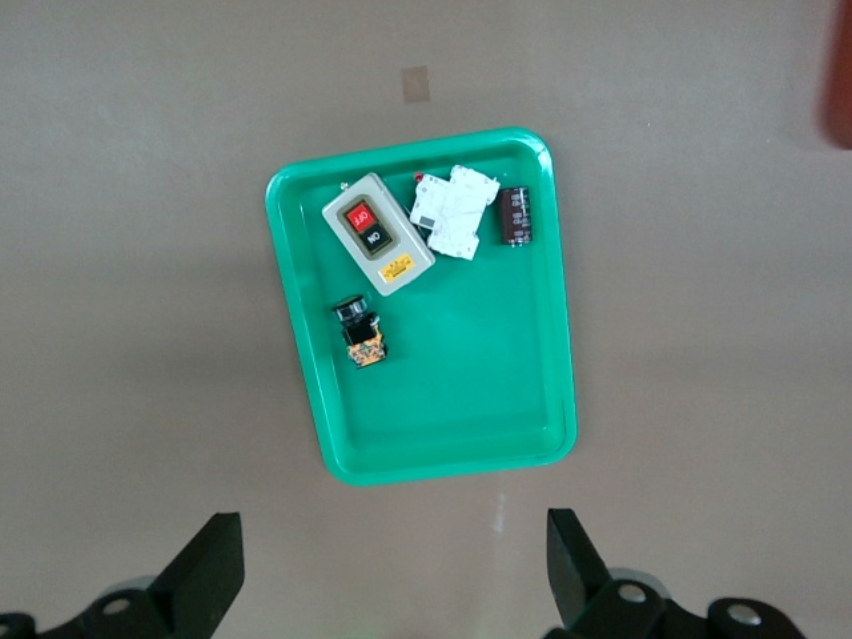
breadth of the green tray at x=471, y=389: 26.5 centimetres.
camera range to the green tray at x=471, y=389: 53.9 centimetres.
